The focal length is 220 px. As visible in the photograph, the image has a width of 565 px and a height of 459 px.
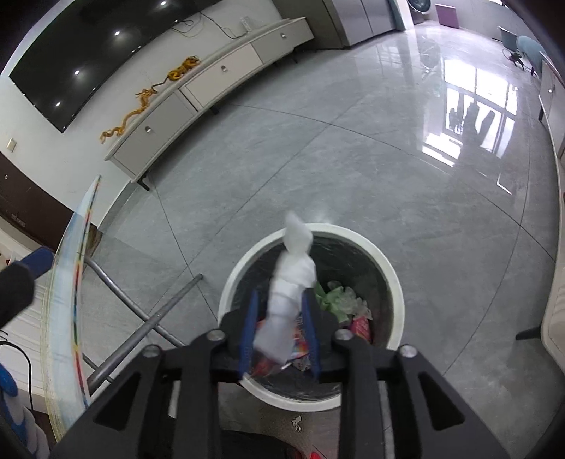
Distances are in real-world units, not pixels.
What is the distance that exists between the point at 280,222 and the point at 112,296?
42.63 inches

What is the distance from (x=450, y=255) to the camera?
15.98 inches

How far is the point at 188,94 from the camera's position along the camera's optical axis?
1.064 meters

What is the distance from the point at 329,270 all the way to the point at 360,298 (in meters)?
0.076

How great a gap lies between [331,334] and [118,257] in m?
1.451

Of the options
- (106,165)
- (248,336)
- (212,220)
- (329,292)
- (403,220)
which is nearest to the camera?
(248,336)

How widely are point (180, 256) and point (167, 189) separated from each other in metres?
0.543

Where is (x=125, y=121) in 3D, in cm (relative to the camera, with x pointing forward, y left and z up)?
(101.8, 102.3, 77.0)

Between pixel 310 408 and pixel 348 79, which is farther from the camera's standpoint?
pixel 348 79

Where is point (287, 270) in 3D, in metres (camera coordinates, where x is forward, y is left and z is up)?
(0.144, -0.006, -0.022)

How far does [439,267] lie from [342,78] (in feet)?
3.612

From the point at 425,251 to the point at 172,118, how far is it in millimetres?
1451

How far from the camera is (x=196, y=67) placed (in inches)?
39.42

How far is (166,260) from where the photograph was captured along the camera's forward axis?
83.3 cm

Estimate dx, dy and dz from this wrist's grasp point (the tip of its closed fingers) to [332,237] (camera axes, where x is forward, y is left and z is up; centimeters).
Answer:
(15.3, -6.8, 3.7)

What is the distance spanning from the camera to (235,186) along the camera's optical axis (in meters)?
0.836

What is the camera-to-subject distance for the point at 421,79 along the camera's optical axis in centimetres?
70.7

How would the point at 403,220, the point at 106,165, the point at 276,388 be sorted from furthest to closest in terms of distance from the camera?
the point at 106,165
the point at 403,220
the point at 276,388

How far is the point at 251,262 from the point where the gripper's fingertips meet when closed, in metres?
0.194

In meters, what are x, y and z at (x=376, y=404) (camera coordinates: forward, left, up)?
(0.044, -0.028, -0.048)

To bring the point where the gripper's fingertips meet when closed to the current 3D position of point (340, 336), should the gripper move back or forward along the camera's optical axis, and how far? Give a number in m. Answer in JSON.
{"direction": "back", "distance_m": 0.052}

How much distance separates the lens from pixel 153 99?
1.060 meters

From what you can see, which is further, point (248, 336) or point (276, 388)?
point (276, 388)

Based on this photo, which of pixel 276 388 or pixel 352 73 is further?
pixel 352 73

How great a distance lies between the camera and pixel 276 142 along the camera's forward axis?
860 mm

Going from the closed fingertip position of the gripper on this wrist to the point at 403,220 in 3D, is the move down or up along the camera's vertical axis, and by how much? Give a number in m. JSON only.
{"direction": "up", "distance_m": 0.080}

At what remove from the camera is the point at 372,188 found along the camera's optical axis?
0.579m
